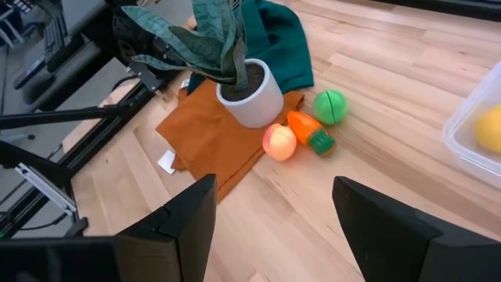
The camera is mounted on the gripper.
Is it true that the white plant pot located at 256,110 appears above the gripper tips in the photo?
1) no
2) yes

2

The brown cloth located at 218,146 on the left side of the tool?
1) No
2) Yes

2

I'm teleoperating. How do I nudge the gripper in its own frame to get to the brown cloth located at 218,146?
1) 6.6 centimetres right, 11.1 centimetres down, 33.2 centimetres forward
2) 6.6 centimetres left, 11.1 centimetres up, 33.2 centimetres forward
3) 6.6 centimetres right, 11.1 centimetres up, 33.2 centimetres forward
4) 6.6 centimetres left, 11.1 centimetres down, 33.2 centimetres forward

4

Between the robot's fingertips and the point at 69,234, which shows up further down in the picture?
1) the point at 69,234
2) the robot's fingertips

1

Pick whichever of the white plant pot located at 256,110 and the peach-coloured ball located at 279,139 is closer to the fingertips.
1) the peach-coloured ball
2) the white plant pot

1

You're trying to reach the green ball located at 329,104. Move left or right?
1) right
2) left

1

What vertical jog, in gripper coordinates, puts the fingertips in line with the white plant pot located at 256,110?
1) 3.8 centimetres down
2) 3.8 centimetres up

1

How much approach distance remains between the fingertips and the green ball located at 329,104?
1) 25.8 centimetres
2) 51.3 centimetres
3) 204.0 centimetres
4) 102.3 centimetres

1

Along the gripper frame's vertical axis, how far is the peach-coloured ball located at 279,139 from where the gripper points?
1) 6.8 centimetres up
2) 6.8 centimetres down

2

